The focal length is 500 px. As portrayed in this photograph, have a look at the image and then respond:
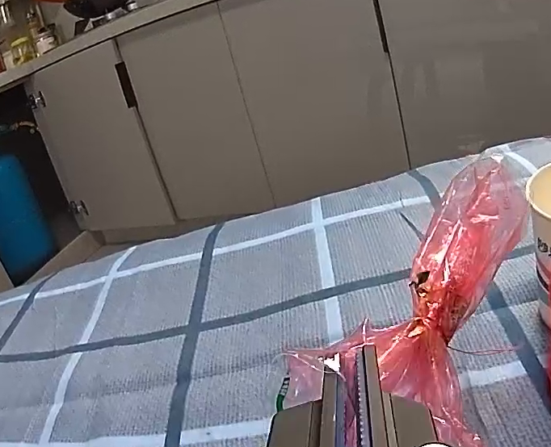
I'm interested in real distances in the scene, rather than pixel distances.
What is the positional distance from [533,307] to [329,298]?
0.454 feet

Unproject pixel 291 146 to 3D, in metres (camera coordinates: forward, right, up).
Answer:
(1.399, 0.042, 0.217)

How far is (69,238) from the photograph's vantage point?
6.429 feet

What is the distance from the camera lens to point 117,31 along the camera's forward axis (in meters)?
1.412

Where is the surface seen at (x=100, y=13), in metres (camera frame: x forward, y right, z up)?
(1.632, -0.655, 0.760)

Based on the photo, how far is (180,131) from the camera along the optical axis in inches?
59.71

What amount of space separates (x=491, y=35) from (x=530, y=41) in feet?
0.309

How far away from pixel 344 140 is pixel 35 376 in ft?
3.587

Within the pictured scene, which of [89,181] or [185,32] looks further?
[89,181]

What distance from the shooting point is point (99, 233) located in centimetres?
192.0

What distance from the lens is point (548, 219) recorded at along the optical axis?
0.212 metres

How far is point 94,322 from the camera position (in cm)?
41.3

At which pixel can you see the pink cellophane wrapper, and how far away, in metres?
(456,268), 0.157 metres

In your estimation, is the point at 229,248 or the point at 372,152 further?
the point at 372,152

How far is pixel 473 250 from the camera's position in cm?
15.8

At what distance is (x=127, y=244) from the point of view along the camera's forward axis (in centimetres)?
187.2

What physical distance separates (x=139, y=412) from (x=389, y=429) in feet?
0.831

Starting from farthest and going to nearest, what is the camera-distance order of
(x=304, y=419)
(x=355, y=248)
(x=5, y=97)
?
(x=5, y=97)
(x=355, y=248)
(x=304, y=419)
